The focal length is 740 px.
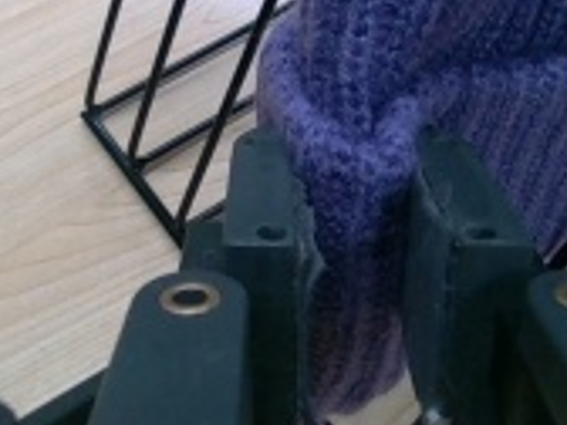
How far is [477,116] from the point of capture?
0.317ft

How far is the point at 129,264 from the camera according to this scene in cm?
23.7

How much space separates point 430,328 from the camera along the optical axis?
80 millimetres

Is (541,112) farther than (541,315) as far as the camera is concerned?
Yes

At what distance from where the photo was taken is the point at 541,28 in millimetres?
95

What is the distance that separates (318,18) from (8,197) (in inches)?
7.72

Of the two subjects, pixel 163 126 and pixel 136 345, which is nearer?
pixel 136 345

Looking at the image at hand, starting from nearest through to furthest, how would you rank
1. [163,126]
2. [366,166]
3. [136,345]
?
[136,345] → [366,166] → [163,126]

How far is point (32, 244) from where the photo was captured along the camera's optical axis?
241 millimetres

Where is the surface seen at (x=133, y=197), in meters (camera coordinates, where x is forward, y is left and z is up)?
(0.249, 0.051, 0.005)

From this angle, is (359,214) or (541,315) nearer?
(541,315)

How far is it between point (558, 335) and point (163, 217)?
18.9 cm

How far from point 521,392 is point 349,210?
1.06 inches

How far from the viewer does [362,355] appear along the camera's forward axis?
10.2 centimetres

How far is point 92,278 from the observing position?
0.234 metres

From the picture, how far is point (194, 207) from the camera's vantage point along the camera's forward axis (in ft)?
0.809

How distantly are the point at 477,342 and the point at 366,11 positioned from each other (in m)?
0.037

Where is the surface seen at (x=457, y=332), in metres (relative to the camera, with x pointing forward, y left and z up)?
(0.076, -0.018, -0.012)

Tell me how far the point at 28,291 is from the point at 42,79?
8.9 centimetres

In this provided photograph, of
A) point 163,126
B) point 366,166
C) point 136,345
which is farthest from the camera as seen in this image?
point 163,126

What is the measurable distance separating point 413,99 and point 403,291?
24mm

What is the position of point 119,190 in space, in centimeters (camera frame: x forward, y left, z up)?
(25.1, 5.6, 0.8)

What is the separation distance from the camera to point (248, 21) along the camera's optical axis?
0.940 ft
